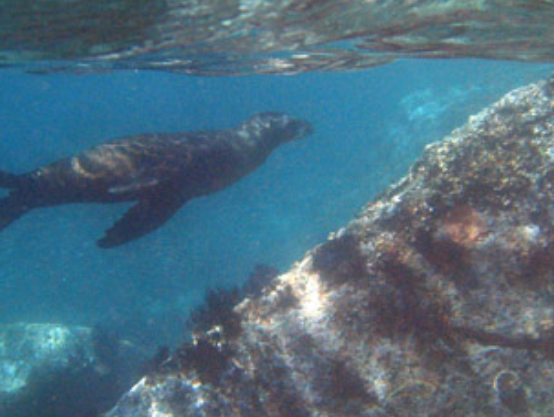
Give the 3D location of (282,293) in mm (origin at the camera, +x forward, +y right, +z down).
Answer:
(7775, 80, 1208)

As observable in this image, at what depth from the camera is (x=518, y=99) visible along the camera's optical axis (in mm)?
8928

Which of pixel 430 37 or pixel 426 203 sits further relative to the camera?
pixel 430 37

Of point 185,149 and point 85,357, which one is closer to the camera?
point 185,149

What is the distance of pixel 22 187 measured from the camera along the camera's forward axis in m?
9.05

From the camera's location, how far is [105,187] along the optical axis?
9186mm

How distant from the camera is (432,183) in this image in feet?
26.2

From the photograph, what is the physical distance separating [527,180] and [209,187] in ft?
18.0

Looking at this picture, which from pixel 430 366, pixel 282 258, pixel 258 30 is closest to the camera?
pixel 430 366

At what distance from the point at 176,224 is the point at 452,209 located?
26.4 m

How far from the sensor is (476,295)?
731 centimetres

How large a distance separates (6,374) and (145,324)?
399 inches

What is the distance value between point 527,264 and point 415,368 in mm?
2170

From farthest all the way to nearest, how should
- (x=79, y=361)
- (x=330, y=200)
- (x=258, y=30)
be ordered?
(x=330, y=200), (x=79, y=361), (x=258, y=30)

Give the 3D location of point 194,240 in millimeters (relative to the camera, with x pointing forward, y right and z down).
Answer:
(34774, -5316, 2000)

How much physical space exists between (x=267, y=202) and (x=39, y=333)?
1089 inches

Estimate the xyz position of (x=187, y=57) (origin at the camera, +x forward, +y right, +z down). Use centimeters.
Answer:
(1104, -188, -318)

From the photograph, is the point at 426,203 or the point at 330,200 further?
the point at 330,200

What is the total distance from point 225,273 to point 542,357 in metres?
22.6

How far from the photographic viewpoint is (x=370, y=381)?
23.2 ft

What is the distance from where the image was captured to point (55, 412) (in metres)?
13.7

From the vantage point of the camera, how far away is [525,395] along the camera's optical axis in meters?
6.91

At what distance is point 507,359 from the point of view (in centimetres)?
707
